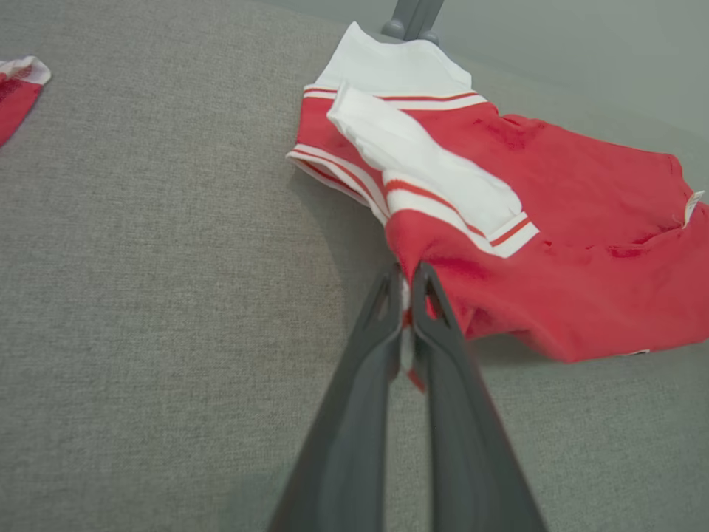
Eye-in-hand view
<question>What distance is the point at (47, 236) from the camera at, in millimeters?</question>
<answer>roughly 182 mm</answer>
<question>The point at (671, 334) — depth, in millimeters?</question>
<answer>roughly 235 mm</answer>
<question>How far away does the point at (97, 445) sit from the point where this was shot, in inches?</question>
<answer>roughly 6.1 in</answer>
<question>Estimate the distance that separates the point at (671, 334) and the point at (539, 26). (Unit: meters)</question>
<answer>roughly 0.623 m</answer>
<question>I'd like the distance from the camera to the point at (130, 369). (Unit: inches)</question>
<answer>roughly 6.6 in</answer>
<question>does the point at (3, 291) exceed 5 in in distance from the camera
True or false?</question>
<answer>true</answer>
